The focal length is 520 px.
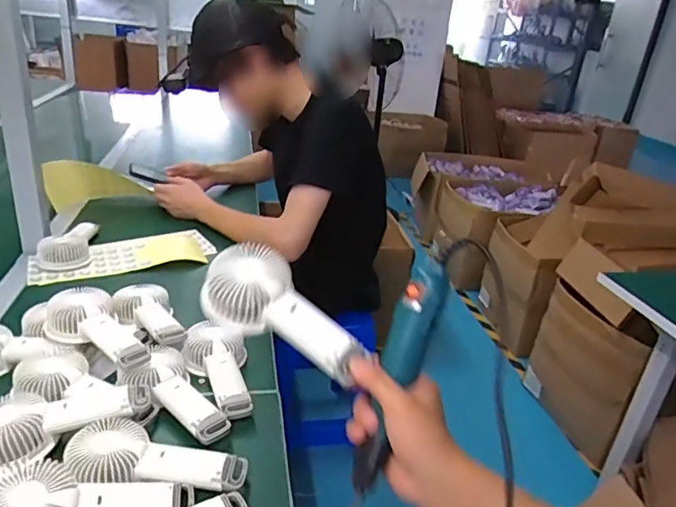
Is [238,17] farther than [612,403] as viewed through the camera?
No

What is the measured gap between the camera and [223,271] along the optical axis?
0.497m

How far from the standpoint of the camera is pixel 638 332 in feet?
4.609

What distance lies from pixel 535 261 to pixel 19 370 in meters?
1.677

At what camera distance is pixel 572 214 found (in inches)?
68.18

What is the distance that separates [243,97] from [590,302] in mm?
1158

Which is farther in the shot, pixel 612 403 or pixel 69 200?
pixel 612 403

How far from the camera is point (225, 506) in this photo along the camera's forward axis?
19.13 inches

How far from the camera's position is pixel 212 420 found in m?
0.590

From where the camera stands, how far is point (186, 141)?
230.6 cm

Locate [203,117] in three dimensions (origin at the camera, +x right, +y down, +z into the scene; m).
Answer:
(-0.597, -0.606, 2.321)

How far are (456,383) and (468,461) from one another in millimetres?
872

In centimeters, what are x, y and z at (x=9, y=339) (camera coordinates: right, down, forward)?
(-42.0, 11.1, 66.6)

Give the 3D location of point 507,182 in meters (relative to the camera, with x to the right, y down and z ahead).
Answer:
(0.809, -0.336, 2.484)

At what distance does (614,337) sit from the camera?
4.698ft

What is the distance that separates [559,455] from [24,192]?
1499 mm

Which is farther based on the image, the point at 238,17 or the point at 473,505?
the point at 238,17

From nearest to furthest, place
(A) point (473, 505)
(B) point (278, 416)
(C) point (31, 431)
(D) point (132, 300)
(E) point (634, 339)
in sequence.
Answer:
1. (A) point (473, 505)
2. (C) point (31, 431)
3. (B) point (278, 416)
4. (D) point (132, 300)
5. (E) point (634, 339)

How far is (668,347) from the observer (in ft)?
3.346

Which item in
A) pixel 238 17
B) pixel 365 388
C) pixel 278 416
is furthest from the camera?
pixel 238 17

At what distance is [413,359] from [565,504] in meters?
1.260

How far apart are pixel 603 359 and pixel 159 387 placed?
4.180ft

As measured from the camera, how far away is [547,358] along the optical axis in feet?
5.496
